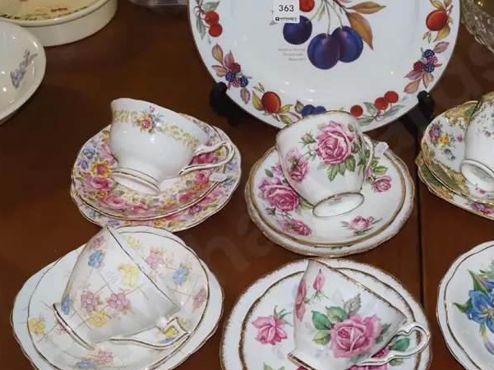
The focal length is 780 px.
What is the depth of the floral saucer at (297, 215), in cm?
73.1
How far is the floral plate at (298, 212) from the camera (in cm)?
72.9
